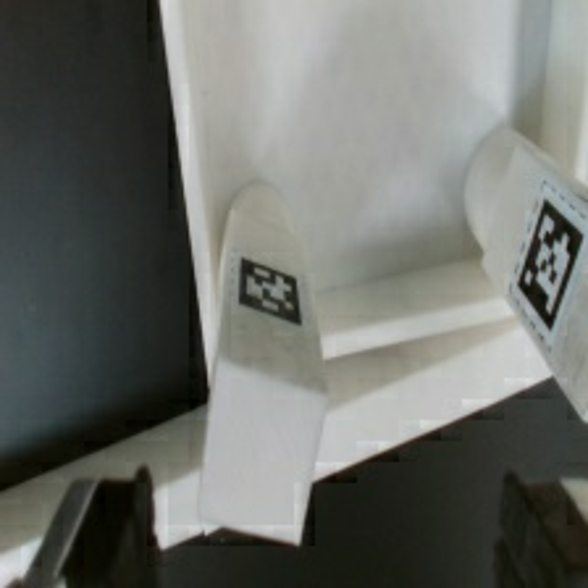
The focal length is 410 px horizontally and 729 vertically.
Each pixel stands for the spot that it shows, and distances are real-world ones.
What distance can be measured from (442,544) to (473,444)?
0.044m

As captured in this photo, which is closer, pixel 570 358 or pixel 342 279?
pixel 570 358

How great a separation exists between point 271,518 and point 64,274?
0.133 m

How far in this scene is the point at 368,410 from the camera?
0.193 metres

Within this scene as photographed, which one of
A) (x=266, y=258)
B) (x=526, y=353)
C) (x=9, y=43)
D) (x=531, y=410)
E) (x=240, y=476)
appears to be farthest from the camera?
(x=531, y=410)

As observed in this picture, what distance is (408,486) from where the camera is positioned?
24.2 centimetres

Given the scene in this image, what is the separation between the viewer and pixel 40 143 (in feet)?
0.587

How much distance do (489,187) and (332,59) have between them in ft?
0.247

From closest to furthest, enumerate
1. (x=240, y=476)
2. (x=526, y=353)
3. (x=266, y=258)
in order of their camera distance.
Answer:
(x=240, y=476), (x=266, y=258), (x=526, y=353)

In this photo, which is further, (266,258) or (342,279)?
(342,279)

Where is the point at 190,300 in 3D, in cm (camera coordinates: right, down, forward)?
(-5.3, 0.3, 20.3)

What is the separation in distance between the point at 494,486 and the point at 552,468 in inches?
1.40

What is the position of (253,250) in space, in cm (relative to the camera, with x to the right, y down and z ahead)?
(-1.6, -0.8, 14.8)

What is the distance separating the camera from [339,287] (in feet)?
0.670

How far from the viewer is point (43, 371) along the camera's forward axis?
0.205 m

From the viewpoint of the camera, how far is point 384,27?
17.6 cm

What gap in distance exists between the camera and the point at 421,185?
19.5 centimetres

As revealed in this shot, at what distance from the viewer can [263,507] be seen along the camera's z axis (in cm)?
11.8

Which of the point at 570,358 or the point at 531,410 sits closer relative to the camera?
the point at 570,358

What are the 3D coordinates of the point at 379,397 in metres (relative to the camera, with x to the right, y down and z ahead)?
(0.038, 0.028, 0.192)

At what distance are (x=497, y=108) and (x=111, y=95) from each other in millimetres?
170

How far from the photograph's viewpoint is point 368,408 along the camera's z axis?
193 millimetres

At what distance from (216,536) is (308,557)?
0.055 metres
